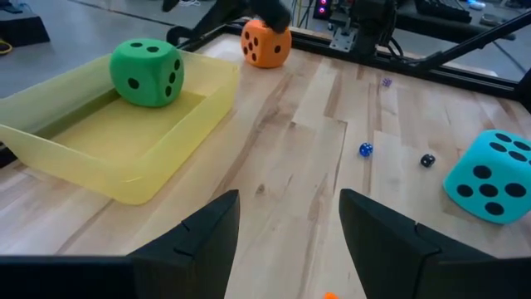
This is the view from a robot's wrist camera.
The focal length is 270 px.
Q: how much to nudge the hand left or right for the yellow tray near (113, 145)
I need it in centimeters.
A: left by 21
Q: If you want to line up with the bright green die near (146, 61), is it a left or a right move?
A: left
Q: Question for the scene: gripper goes 12cm ahead in its facing direction — is the yellow tray near (113, 145) still beyond it? (Y/N)
A: Y.
